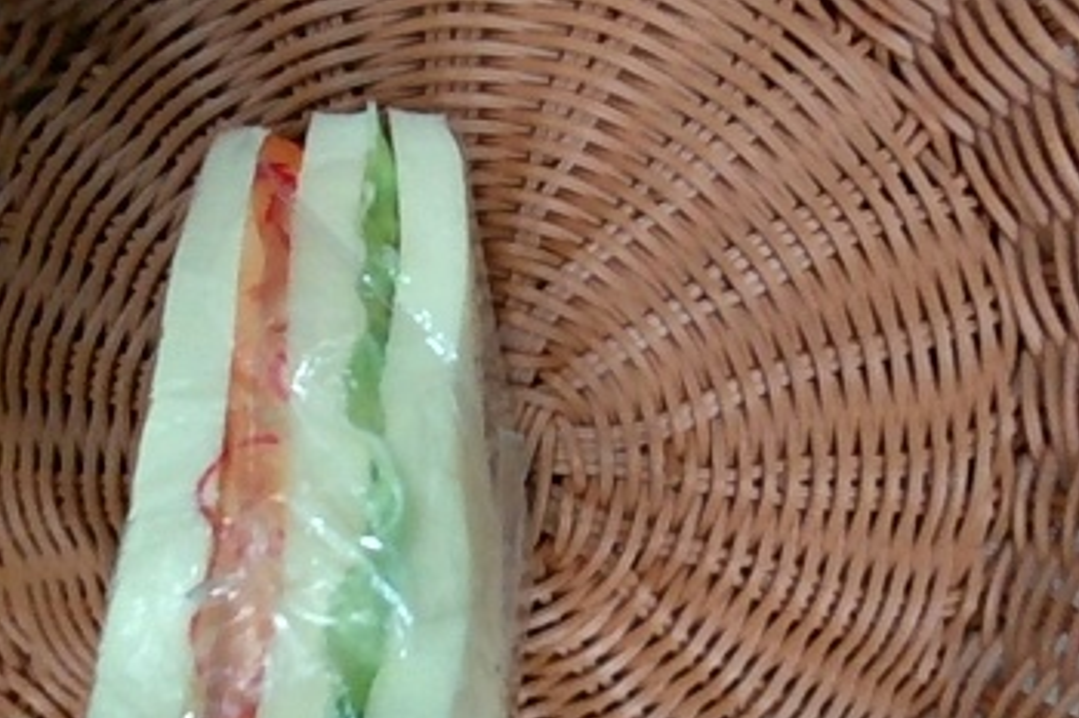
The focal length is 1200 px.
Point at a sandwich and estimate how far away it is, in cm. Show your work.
Pixel: (309, 611)
Endpoints: (118, 555), (512, 629)
Size in the image = √((512 − 118)² + (629 − 555)²) = 401 px
Physical size ≈ 5.7 cm
Depth = focal length × physical size / size in the image = 1200 × 5.7 / 401 = 17.1 cm
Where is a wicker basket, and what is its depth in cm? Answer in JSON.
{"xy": [926, 272], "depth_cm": 23.0}
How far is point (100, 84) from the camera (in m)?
0.234
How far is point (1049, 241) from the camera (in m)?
0.218
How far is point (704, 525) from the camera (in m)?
0.239
